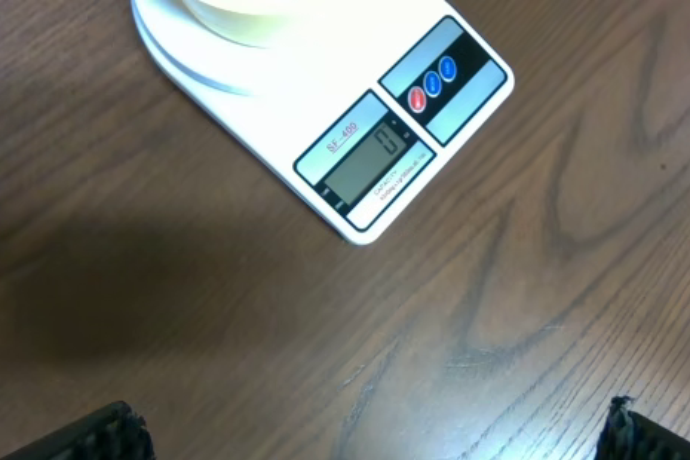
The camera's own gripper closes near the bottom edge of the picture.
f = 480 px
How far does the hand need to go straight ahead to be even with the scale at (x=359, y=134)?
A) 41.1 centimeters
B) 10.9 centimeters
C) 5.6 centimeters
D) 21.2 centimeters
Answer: D)
